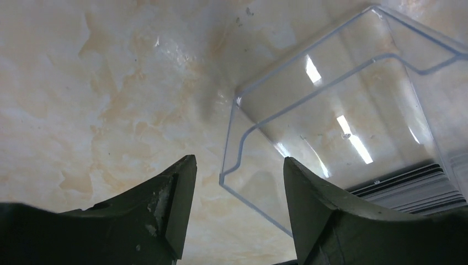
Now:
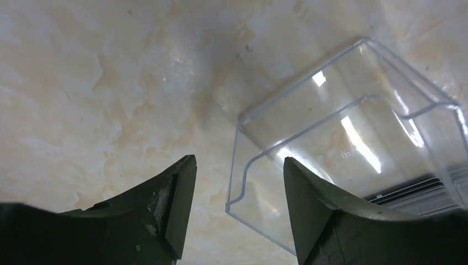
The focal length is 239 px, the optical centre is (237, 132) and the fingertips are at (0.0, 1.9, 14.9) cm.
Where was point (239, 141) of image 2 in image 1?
[234, 118]
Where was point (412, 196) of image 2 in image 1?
[411, 182]
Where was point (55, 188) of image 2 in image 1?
[39, 166]
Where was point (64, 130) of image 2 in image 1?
[48, 100]
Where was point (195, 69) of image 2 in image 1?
[191, 34]
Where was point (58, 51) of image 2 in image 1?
[41, 7]
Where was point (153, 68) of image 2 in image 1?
[146, 31]
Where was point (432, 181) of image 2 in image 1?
[432, 167]
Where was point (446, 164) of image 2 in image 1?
[448, 149]
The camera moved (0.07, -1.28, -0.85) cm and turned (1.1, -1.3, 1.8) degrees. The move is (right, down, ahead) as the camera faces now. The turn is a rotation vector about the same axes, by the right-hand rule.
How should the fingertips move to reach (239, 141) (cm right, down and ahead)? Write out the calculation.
Match in image 1: (234, 118)
Lens distortion: small
Without the rotation = (234, 118) rotated by (-1.1, 1.3, -1.8) degrees = (239, 123)
Shift in y = 123 - 141 = -18 px
Pixels from centre = 123 - 132 = -9 px
Depth = (focal length * move down - pixels from centre * move ahead) / shift = (239 * (-1.28) - (-9) * (-0.85)) / (-18) = (-305.92 - 7.65) / (-18) = -313.57 / (-18) = 17.4 cm
Right of the camera = (x - centre x) * depth / focal length = (239 - 237) * 17.4 / 239 = 0.1 cm
Down from the camera = (y - centre y) * depth / focal length = (141 - 132) * 17.4 / 239 = 0.7 cm
Offset = (right, down, depth) - fingertips = (0.1, 0.7, 17.4) - (0.0, 1.9, 14.9) = (0.1, -1.2, 2.5) cm
Is that point where the fingertips would close? no
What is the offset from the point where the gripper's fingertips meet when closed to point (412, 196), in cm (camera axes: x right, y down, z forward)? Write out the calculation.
Match in image 1: (411, 182)
Lens distortion: small
Without the rotation = (411, 182) rotated by (-1.1, 1.3, -1.8) degrees = (422, 182)
Shift in y = 182 - 196 = -14 px
Pixels from centre = 182 - 132 = 50 px
Depth = (focal length * move down - pixels from centre * move ahead) / shift = (239 * (-1.28) - 50 * (-0.85)) / (-14) = (-305.92 - (-42.5)) / (-14) = -263.42 / (-14) = 18.8 cm
Right of the camera ~ 13.9 cm
Down from the camera ~ 5.1 cm
Offset = (right, down, depth) - fingertips = (13.9, 5.1, 18.8) - (0.0, 1.9, 14.9) = (13.9, 3.2, 3.9) cm
Is that point where the fingertips would close? no
